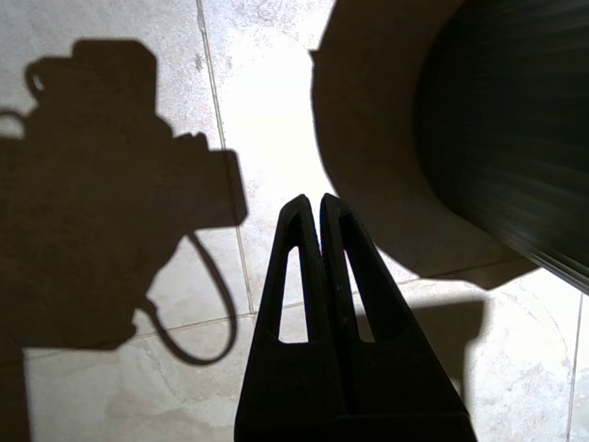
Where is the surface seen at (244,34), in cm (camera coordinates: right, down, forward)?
(-3.6, -13.3, 31.7)

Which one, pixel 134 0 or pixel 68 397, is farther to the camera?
pixel 68 397

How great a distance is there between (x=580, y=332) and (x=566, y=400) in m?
0.076

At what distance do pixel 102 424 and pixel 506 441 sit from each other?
0.391 meters

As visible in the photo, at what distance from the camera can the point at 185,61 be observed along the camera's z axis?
31.4 cm

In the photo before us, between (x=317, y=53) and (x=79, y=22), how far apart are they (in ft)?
0.542

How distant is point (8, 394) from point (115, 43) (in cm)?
29.1

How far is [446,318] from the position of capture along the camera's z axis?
0.396 m

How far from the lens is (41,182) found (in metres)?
0.314

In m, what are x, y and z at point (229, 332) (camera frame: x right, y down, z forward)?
(-0.055, 0.092, 0.366)

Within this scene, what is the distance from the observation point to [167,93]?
31.6 centimetres

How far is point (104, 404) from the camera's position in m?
0.365

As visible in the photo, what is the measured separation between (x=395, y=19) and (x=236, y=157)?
0.508 ft

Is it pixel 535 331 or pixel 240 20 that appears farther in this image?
pixel 535 331

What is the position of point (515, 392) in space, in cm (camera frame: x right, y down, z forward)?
(21.3, 16.6, 43.3)

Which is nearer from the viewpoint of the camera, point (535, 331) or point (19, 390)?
point (19, 390)

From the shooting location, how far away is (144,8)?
0.995ft

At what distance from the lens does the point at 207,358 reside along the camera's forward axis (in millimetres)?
368

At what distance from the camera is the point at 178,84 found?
0.316 metres

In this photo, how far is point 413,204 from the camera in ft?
1.195
